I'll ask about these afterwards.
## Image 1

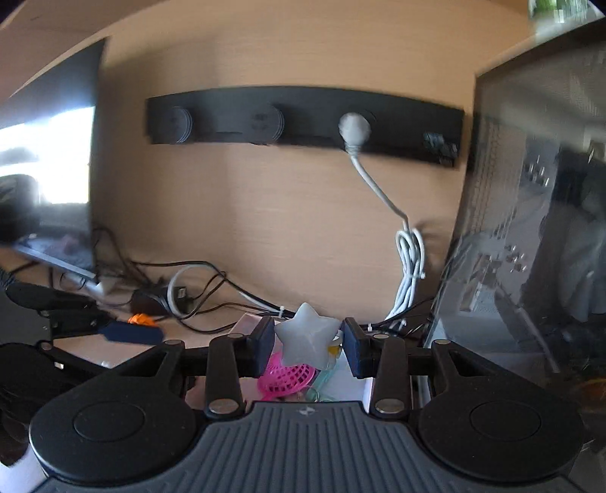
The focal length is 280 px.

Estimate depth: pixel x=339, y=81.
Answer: 322 millimeters
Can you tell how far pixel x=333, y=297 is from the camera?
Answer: 453 millimeters
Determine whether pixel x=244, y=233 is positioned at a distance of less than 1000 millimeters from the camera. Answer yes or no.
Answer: yes
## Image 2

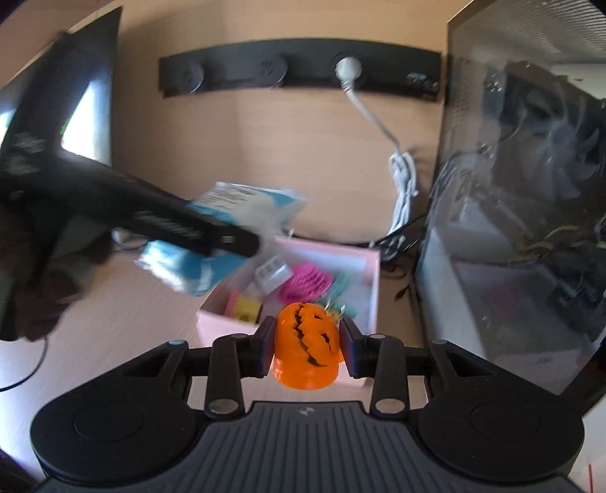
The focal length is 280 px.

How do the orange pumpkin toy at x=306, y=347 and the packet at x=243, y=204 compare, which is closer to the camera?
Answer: the orange pumpkin toy
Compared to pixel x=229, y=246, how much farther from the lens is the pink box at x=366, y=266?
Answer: 272 millimeters
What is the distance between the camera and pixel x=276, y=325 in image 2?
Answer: 128 millimeters
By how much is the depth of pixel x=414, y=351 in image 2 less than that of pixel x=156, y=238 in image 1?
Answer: 404 millimeters
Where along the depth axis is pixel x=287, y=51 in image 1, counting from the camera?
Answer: 318 millimeters
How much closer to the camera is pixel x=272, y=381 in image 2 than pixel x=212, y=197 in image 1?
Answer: 140 millimeters
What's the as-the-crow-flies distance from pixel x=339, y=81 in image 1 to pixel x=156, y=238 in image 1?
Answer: 421 millimeters
